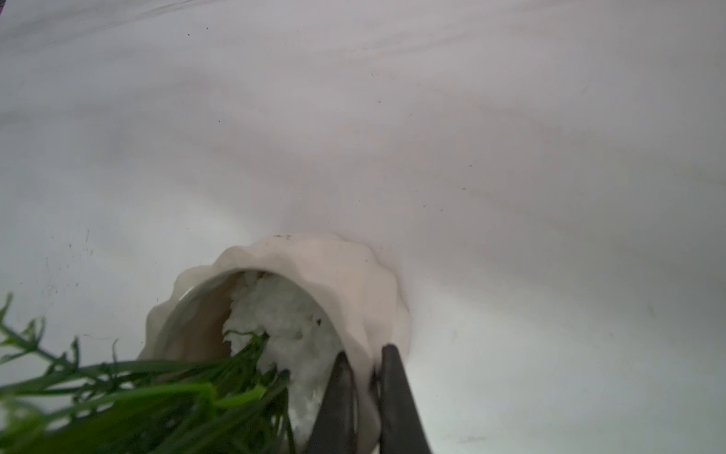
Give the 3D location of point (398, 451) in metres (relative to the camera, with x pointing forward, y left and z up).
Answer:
(0.058, -0.006, -0.036)

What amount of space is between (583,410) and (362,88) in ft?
0.591

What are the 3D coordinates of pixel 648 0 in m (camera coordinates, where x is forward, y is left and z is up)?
(0.140, -0.136, 0.101)

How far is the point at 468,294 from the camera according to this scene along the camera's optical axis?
0.514 ft

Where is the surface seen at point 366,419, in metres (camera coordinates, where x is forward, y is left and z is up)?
(0.071, -0.001, -0.039)

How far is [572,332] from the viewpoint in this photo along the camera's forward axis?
0.147m

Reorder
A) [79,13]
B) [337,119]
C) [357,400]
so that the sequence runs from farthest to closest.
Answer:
[79,13], [337,119], [357,400]

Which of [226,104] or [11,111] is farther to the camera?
[11,111]

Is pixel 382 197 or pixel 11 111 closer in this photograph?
pixel 382 197

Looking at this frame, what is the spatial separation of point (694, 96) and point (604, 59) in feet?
0.130

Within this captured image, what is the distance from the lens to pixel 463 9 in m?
0.158

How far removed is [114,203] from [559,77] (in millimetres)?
276

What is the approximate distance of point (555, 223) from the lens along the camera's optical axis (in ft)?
0.487

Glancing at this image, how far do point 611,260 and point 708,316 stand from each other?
0.040 m

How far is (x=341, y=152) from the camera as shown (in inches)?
6.74

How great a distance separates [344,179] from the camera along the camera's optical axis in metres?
0.170

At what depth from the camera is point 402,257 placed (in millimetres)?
164

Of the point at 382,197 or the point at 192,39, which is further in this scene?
the point at 192,39

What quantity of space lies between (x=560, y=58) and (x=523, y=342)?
0.130 metres

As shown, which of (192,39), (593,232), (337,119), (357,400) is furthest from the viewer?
(192,39)

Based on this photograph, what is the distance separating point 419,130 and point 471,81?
3.6cm

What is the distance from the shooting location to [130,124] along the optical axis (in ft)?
0.663

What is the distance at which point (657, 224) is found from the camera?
140 millimetres
